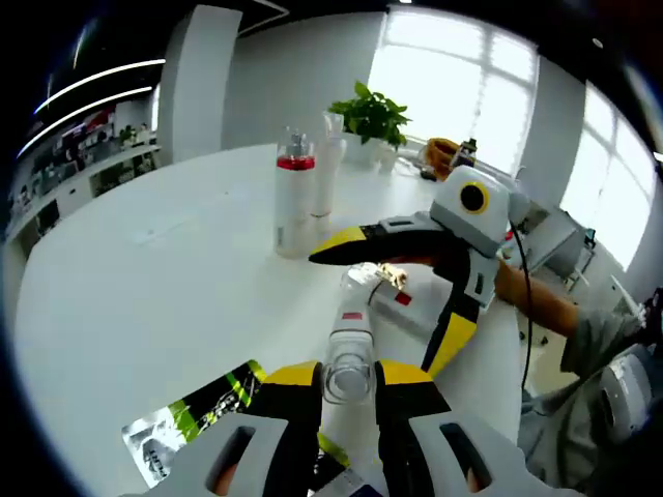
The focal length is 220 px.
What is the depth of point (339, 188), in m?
0.55
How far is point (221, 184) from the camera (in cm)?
48.7
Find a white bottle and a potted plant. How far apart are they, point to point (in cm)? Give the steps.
White bottle: at (295, 163), depth ≈ 22.0 cm
Potted plant: at (371, 116), depth ≈ 74.4 cm
Difference across the image ≈ 50.9 cm
Depth difference = 74.4 - 22.0 = 52.4 cm
Straight-line distance = sqrt(difference across the image^2 + depth difference^2) = sqrt(50.9^2 + 52.4^2) = 73.1 cm
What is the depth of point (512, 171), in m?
1.57
